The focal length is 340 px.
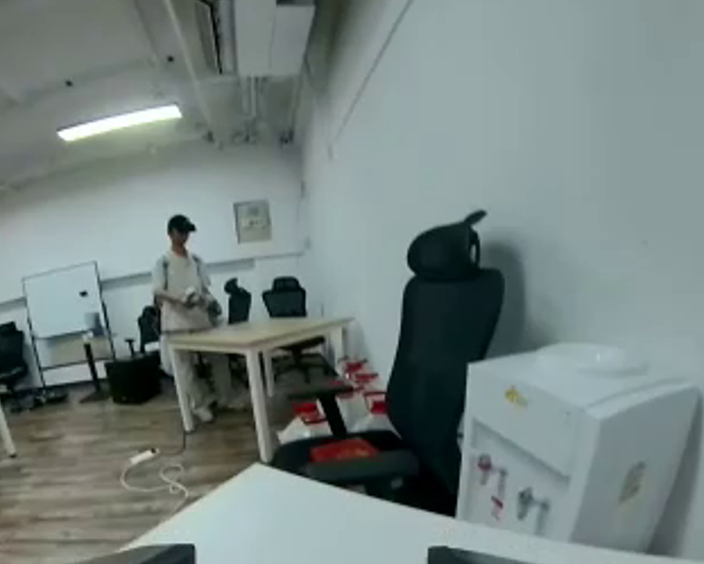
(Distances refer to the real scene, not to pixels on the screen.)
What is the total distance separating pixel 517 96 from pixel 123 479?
254.9 centimetres

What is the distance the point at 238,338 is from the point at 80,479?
142.0 centimetres

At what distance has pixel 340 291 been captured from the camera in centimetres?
299.4

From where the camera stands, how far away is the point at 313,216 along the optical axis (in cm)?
401.9

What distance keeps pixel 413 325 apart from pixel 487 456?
59.1 cm

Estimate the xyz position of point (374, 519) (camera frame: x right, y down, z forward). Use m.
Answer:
(0.030, 0.238, 0.293)

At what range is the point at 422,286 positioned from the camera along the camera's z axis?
110.4 centimetres

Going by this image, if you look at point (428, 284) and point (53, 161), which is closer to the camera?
point (428, 284)

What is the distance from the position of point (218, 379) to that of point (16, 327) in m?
3.779

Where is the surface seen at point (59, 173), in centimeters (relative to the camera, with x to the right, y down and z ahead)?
(-392.3, -178.2, 388.9)

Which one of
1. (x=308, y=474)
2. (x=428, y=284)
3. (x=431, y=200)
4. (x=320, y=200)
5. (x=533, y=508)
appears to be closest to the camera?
(x=533, y=508)

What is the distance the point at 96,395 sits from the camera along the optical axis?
3.303 meters

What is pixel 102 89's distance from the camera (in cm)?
299.1

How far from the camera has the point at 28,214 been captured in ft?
12.247

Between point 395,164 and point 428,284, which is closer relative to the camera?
point 428,284

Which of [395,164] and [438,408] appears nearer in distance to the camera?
[438,408]

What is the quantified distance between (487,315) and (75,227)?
5185mm

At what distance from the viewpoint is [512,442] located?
488 millimetres

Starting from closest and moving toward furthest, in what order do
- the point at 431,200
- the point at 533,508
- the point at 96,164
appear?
the point at 533,508, the point at 431,200, the point at 96,164

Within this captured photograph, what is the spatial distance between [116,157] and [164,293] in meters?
3.090

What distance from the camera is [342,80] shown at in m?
2.414

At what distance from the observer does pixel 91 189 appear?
4002 mm

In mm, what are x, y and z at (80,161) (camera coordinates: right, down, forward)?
(-3552, -1861, 3908)
